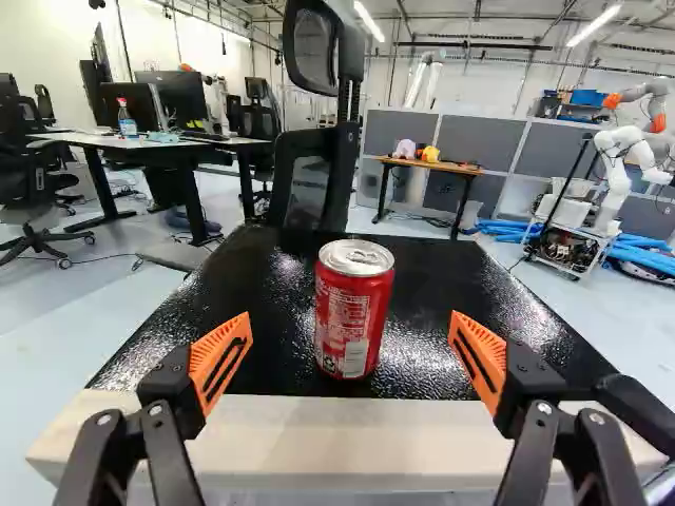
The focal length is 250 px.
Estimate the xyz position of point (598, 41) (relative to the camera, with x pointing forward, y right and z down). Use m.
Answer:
(5.039, 5.335, -4.747)

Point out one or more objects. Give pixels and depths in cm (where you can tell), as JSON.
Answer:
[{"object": "black mesh office chair", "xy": [305, 174]}, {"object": "red aluminium drink can", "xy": [354, 327], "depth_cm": 18.7}]

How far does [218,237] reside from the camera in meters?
2.217

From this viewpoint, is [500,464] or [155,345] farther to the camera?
[155,345]

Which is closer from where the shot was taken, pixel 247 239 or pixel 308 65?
pixel 247 239

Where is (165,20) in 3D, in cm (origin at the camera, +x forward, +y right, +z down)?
(528.8, -400.2, -534.9)

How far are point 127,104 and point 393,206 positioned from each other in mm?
2736

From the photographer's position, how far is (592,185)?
2.186 metres

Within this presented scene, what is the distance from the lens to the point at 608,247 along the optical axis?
7.459 feet

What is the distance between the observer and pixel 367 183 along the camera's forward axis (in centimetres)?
343.4

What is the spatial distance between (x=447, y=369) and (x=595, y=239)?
8.619 ft

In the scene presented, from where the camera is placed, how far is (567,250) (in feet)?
7.131

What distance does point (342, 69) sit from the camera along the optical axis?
0.561 metres

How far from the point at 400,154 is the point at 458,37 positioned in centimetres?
546.7

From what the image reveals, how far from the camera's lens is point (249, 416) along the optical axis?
0.175 m

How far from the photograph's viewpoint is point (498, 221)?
2.892 meters

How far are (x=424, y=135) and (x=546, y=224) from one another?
1510 millimetres

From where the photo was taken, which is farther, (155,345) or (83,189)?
(83,189)
